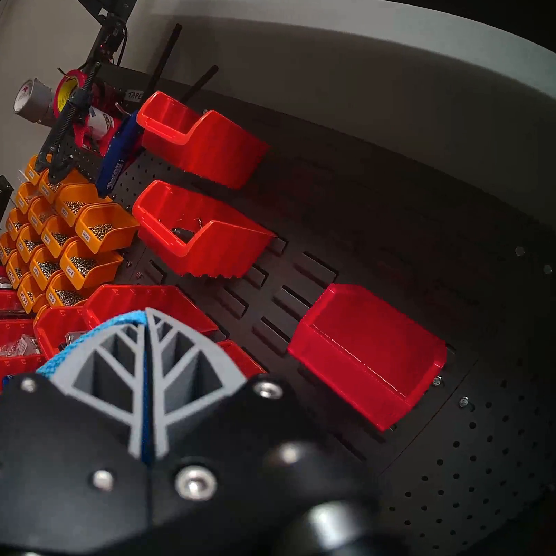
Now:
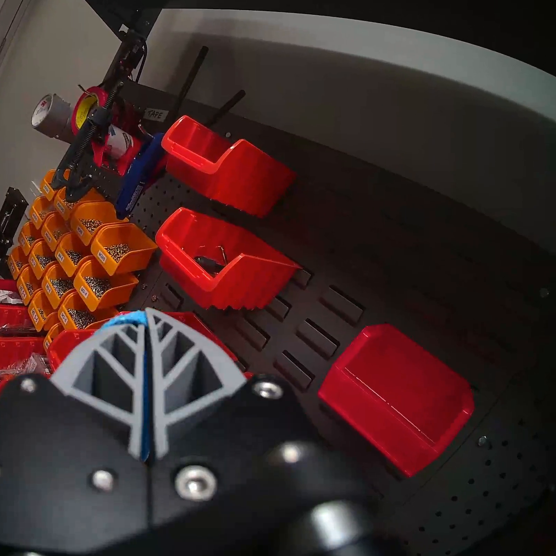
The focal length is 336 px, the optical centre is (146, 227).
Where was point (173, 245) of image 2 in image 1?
[150, 217]
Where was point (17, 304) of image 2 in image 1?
[7, 288]
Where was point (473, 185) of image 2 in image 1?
[446, 152]
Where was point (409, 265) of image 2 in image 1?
[379, 228]
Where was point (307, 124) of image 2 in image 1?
[283, 100]
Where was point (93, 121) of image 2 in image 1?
[72, 103]
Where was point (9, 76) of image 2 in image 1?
out of view
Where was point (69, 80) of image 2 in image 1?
[50, 65]
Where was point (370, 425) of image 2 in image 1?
[338, 377]
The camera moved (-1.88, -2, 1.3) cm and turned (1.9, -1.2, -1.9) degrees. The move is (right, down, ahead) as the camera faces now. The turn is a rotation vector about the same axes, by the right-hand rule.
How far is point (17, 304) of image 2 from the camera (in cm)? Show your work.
Same point in image 1: (7, 288)
Lens distortion: small
Without the rotation = (7, 288) rotated by (-1.9, 1.2, 1.9) degrees = (12, 294)
Disparity in y = 294 - 304 = -10 px
Pixels from centre = 294 - 227 = 67 px
Depth = (focal length * move down - pixels from centre * move ahead) / disparity = (336 * (-2) - 67 * 1.3) / (-10) = (-672 - 87.1) / (-10) = -759.1 / (-10) = 75.9 cm
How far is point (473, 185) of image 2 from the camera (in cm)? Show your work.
Same point in image 1: (446, 152)
Lens distortion: too large to triangulate
Depth ~ 37.2 cm
